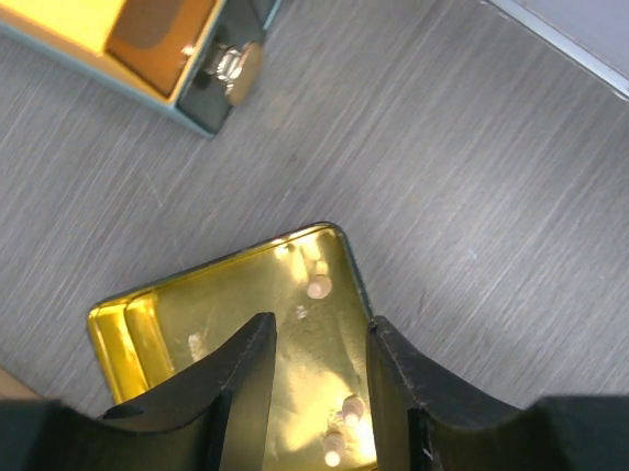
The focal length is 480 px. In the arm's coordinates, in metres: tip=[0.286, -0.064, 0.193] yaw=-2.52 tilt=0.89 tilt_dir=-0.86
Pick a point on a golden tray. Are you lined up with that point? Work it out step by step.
Golden tray: at (156, 328)
Where the gripper would land, going straight down: (352, 299)
Offset right in the picture ≈ -0.138 m
Offset up in the picture ≈ -0.021 m
Picture right, in the arm's axes = (cos(yaw), sin(yaw)) = (cos(-2.52), sin(-2.52)) = (-0.813, -0.582)
Picture up, in the arm's axes = (-sin(yaw), cos(yaw)) = (0.582, -0.813)
Move = offset right * picture right + offset up * picture up = -0.138 * (-0.813, -0.582) + (-0.021) * (0.582, -0.813) = (0.100, 0.097) m
New position = tip + move = (0.286, -0.064) + (0.100, 0.097) = (0.386, 0.033) m
Length of the move = sqrt(0.100^2 + 0.097^2) = 0.139 m
Lined up (within 0.02 m)? 0.139 >= 0.02, so no
